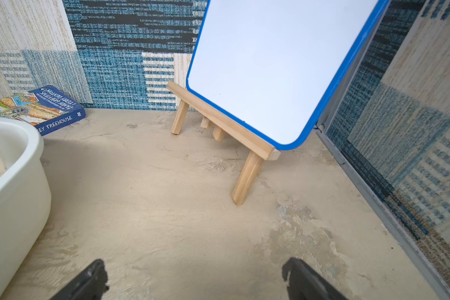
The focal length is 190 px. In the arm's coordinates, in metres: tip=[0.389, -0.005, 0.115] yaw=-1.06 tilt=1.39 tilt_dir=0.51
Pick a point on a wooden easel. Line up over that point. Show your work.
Wooden easel: pixel (263, 151)
Spot straight below the gripper: below the image
Gap right in the image ≈ 0.064 m
Gap up in the image ≈ 0.113 m
Image right, in the arm's axes = (cos(yaw), sin(yaw)) = (cos(-1.06), sin(-1.06)) = (0.489, -0.872)
Image up, in the arm's axes = (-sin(yaw), cos(yaw)) = (0.872, 0.489)
Move = gap right × image right + gap up × image up = 0.064 × (0.489, -0.872) + 0.113 × (0.872, 0.489) = (0.130, -0.001) m
New position = tip + move = (0.389, -0.005) + (0.130, -0.001) = (0.519, -0.006) m
Distance to move = √(0.130² + (-0.001)²) = 0.130 m
Lined up already (within 0.02 m)? 0.130 ≥ 0.02, so no
